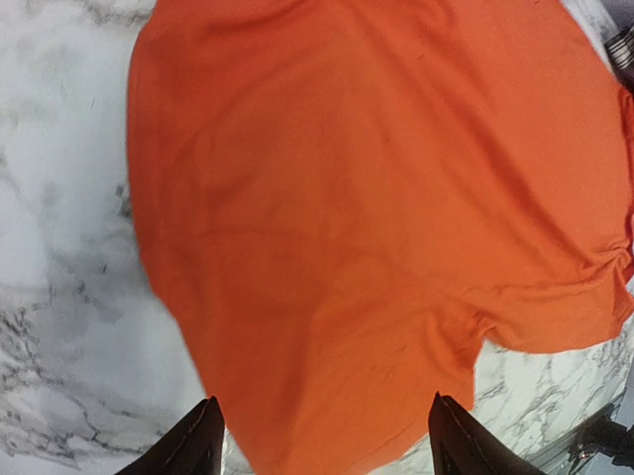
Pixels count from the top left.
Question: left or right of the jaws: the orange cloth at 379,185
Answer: right

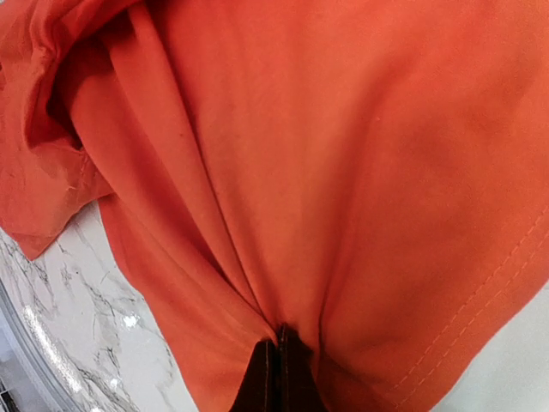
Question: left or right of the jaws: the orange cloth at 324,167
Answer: right

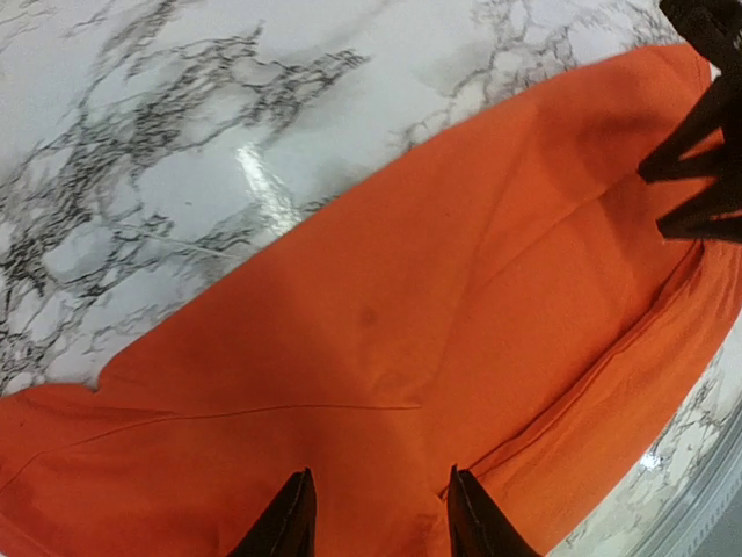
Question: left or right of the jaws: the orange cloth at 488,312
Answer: right

